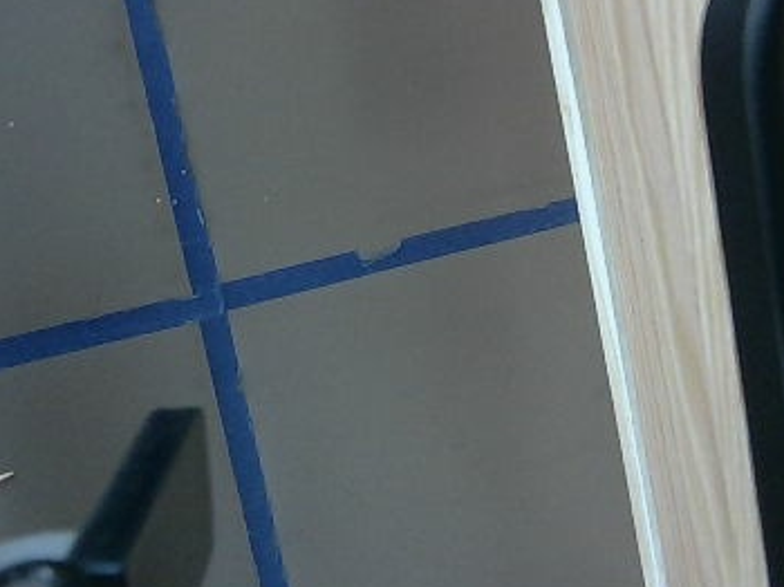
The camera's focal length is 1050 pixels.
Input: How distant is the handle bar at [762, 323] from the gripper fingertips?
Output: around 0.042 metres
